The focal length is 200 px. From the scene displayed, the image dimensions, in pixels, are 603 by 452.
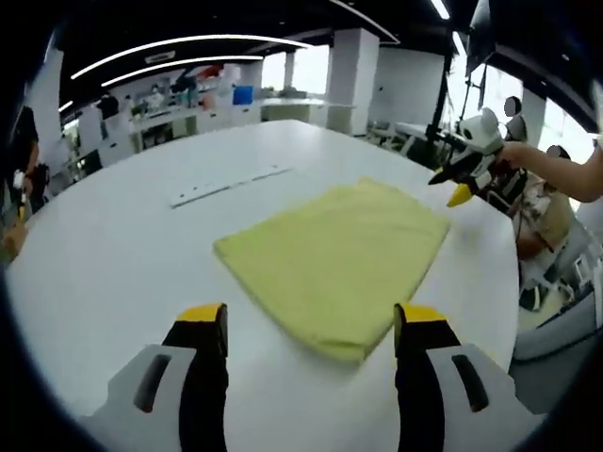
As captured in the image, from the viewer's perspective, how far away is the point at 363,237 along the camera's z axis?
0.29 m

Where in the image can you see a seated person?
(551, 212)

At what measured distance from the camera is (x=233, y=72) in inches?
165.44

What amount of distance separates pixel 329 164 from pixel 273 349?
0.46 metres

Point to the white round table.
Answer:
(122, 274)

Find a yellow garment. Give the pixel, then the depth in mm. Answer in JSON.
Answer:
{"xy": [339, 259], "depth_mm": 250}

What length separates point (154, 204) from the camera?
316mm

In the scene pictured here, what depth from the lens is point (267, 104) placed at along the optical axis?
7.072ft

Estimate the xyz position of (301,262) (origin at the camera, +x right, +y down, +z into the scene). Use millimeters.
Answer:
(-11, 49, 242)

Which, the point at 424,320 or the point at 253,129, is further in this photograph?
the point at 253,129

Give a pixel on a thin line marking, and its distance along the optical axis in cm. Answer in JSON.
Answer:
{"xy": [232, 185], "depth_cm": 38.4}

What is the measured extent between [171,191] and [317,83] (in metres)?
5.13

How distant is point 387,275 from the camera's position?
0.764 feet

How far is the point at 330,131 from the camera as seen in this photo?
0.88m

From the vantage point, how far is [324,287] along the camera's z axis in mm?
214

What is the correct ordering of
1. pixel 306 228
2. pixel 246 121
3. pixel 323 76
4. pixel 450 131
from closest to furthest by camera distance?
pixel 306 228, pixel 450 131, pixel 246 121, pixel 323 76

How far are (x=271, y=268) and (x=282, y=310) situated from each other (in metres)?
0.06

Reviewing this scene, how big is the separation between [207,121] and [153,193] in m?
1.91

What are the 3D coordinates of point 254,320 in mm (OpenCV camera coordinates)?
(-55, 98, 177)

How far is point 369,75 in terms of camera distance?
3254 millimetres

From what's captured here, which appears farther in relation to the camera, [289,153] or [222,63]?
[222,63]
